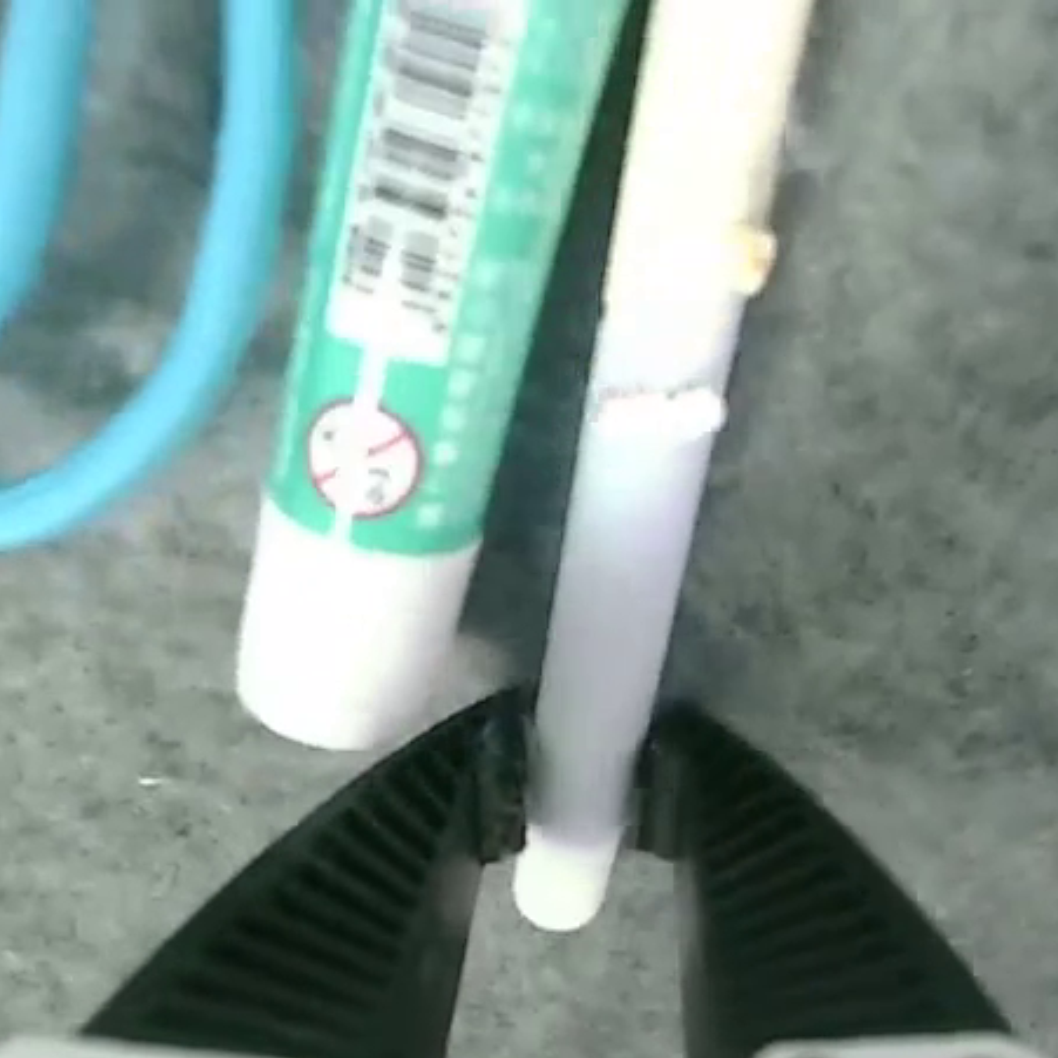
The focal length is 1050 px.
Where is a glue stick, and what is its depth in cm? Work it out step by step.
Position in the image: (465, 104)
Opposite edges: (297, 326), (516, 386)
Size in pixels = sqrt((516 - 297)^2 + (386 - 326)^2) = 227 px
Real size ≈ 1.8 cm
Depth = focal length * real size / size in pixels = 1050 * 1.8 / 227 = 8.3 cm
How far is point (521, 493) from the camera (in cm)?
10.8
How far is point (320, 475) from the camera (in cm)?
8.7
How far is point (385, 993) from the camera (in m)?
0.085
